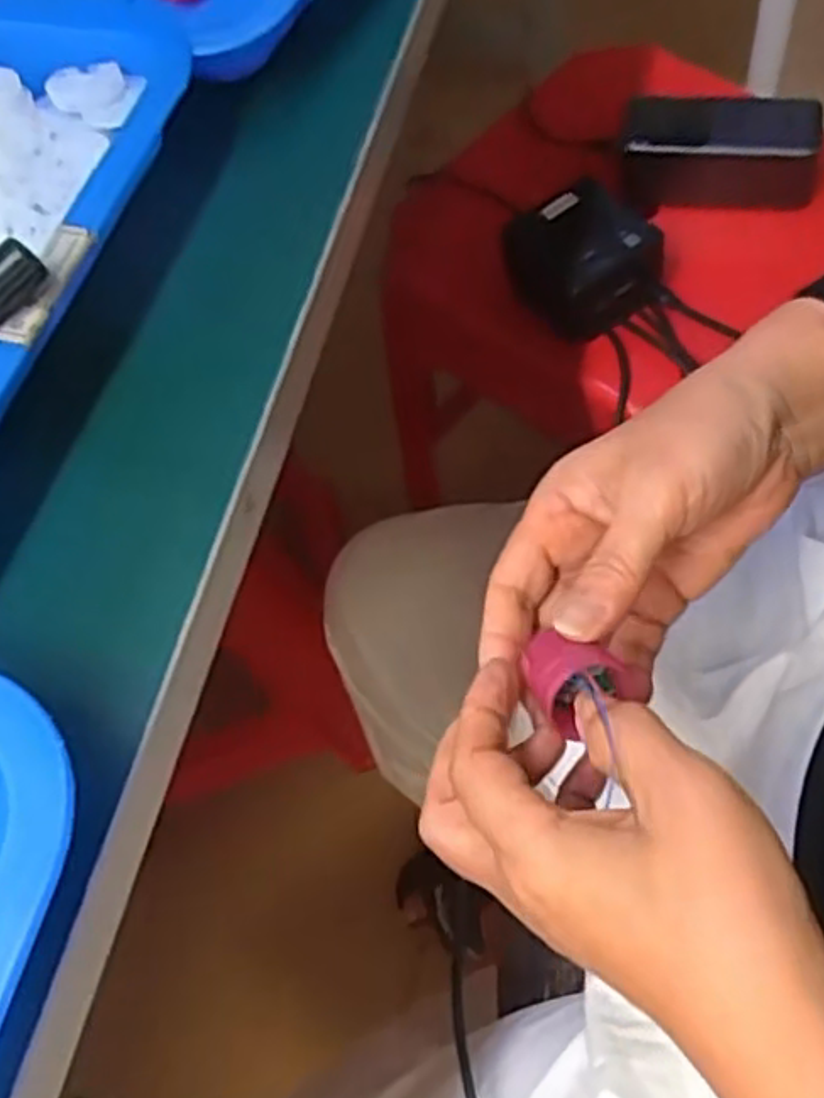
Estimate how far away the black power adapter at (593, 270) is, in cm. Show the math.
Endpoints: (519, 298), (654, 224)
Actual size ≈ 10.1 cm
Size in the image = √((654 - 519)² + (298 - 224)²) = 154 px
Focal length ≈ 960 px
Distance = focal length × actual size / size in the image = 960 × 10.1 / 154 = 63.0 cm
